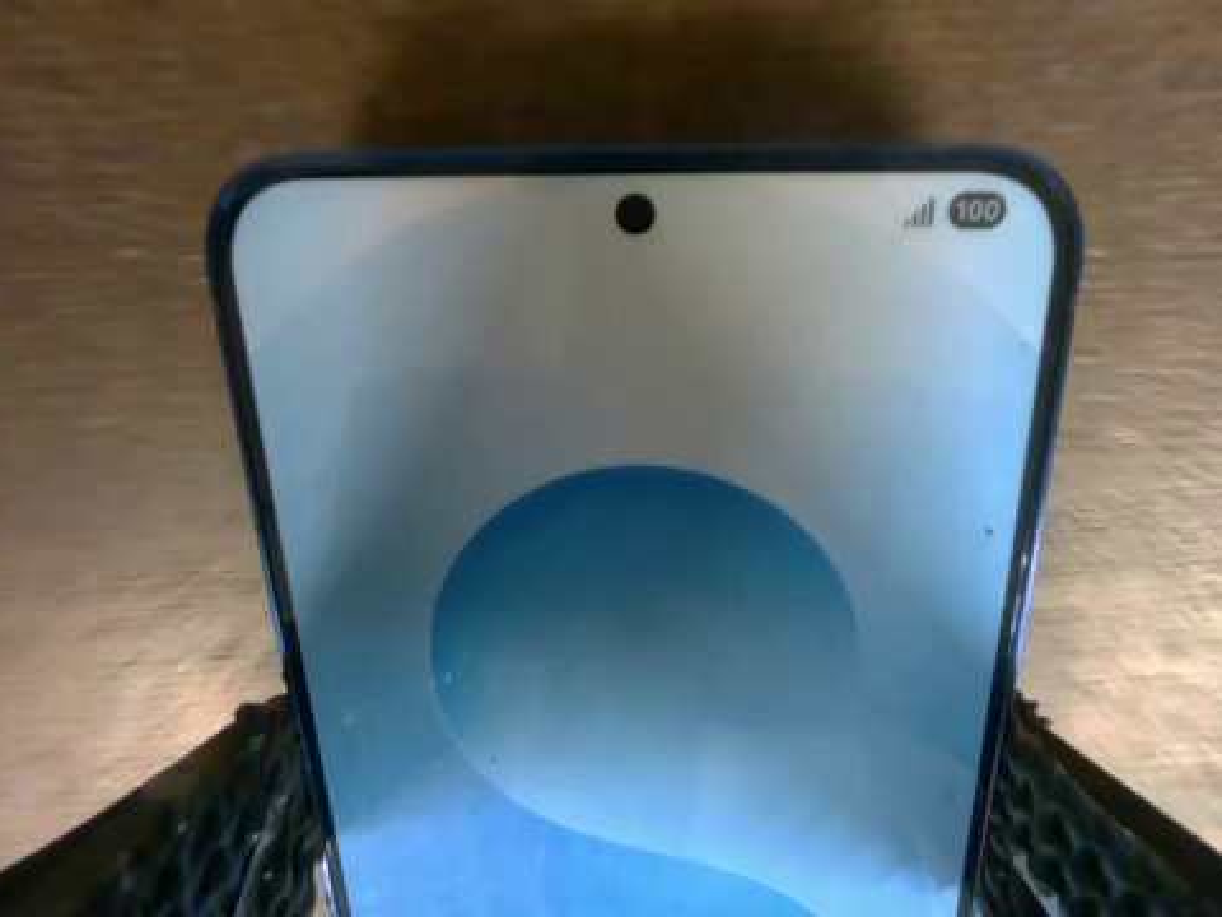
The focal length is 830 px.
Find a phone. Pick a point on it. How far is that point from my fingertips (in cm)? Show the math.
Where the fingertips would meet: at (660, 753), depth ≈ 9.5 cm
Phone: at (647, 383), depth ≈ 7.4 cm
Forward = object depth - fingertip depth = 7.4 - 9.5 = -2.1 cm
Right of the fingertips ≈ -0.1 cm
Down from the fingertips ≈ -4.1 cm
Total distance = sqrt(forward^2 + right^2 + down^2) = sqrt((-2.1)^2 + (-0.1)^2 + (-4.1)^2) = 4.6 cm
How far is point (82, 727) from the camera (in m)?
0.116
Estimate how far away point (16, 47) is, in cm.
8.3
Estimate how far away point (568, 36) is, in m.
0.082
